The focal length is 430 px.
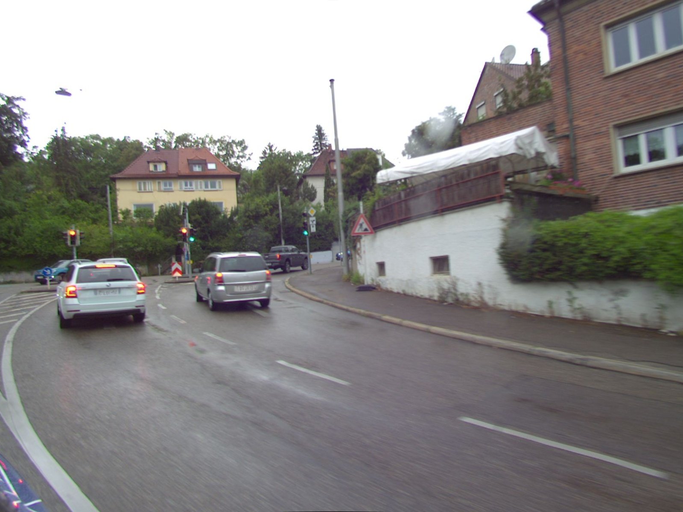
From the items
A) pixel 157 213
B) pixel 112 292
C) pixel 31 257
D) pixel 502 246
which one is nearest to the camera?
pixel 112 292

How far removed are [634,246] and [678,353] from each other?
5.71 feet

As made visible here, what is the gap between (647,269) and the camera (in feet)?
23.7

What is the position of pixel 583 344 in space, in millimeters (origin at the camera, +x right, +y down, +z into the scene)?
(4308, 1534, 7645)

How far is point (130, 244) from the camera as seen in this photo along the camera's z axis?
43.1 metres

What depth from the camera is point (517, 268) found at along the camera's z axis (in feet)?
30.3

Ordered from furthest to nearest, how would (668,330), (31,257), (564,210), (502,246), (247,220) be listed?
(247,220) > (31,257) > (564,210) > (502,246) > (668,330)

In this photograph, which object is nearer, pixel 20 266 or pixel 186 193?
pixel 20 266

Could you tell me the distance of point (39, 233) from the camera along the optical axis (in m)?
39.5

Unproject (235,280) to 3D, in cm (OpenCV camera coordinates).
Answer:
(-278, 62, 1115)

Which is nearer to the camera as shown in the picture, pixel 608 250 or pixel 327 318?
pixel 608 250

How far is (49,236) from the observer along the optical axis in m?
39.8

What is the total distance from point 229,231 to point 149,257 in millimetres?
8790

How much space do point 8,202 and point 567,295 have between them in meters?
55.3

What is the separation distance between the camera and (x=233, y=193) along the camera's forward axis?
189 feet

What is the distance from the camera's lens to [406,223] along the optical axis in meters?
12.5

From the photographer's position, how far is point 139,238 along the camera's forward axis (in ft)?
144

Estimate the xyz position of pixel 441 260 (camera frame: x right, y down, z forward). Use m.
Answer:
(2.64, 0.13, 11.33)

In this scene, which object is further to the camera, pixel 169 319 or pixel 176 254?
pixel 176 254

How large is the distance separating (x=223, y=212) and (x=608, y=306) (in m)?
53.7

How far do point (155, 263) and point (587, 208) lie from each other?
142 feet

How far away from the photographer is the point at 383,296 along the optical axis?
14.3 meters

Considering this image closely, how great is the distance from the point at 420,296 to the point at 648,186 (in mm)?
6769
